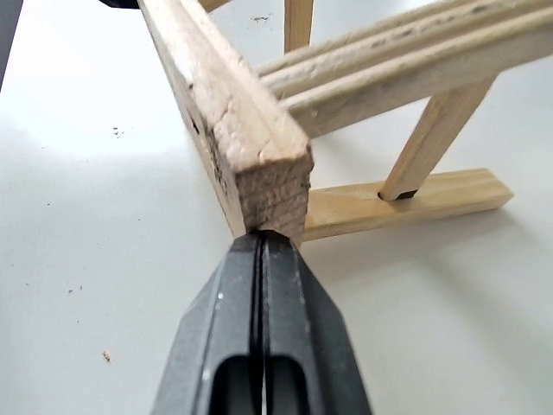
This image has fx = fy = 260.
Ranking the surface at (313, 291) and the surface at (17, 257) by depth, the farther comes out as the surface at (17, 257).
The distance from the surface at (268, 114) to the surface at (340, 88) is 0.026m.
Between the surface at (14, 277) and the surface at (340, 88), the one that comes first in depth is the surface at (340, 88).
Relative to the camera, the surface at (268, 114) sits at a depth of 0.079m.
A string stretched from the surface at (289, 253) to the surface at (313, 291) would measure 0.013m.
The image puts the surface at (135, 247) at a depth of 0.202m.
